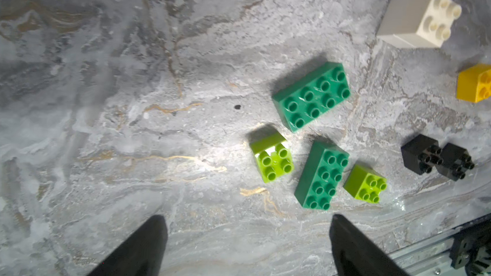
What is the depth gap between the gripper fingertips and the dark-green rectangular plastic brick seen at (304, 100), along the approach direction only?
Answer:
Roughly 0.087 meters.
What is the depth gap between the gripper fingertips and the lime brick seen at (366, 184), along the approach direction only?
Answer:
Roughly 0.096 meters.
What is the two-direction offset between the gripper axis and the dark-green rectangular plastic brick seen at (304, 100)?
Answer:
Shift it 0.045 meters right and 0.027 meters up.
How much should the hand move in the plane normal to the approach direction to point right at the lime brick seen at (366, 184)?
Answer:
It's 0.126 meters right and 0.067 meters down in the gripper's frame.
